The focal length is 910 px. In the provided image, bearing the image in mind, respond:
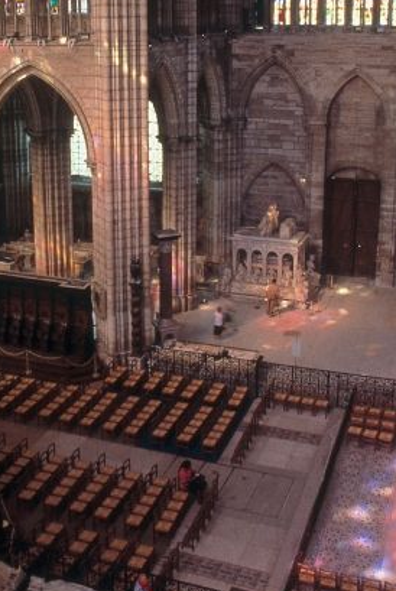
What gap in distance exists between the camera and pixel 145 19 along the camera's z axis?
2234cm

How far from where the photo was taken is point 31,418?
21672 millimetres

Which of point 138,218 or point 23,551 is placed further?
point 138,218

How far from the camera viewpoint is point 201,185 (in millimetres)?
31895

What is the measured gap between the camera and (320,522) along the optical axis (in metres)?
18.0

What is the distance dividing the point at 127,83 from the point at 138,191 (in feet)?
9.27

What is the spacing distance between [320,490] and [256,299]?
1192 centimetres

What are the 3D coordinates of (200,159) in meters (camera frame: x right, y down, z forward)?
(0.08, -4.80, 31.77)

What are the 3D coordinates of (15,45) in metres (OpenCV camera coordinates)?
(-5.11, -6.97, 24.63)

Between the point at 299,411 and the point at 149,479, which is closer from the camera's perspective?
the point at 149,479

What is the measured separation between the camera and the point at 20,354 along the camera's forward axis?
2440 cm

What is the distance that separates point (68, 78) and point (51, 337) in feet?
23.9

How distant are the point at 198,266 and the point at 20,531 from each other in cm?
1532

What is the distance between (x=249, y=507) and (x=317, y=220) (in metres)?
14.9

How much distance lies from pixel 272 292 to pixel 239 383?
5753 millimetres

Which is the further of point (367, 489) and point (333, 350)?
point (333, 350)

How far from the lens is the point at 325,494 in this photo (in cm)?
1893

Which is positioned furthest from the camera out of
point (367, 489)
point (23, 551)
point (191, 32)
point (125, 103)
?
point (191, 32)

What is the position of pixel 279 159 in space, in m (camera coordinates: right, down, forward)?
(2.85, -4.75, 31.49)

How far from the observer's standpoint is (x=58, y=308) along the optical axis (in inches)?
1018

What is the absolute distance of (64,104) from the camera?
29.9m

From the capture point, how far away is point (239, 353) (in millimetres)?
25055

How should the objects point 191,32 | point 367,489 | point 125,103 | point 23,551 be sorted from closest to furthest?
1. point 23,551
2. point 367,489
3. point 125,103
4. point 191,32
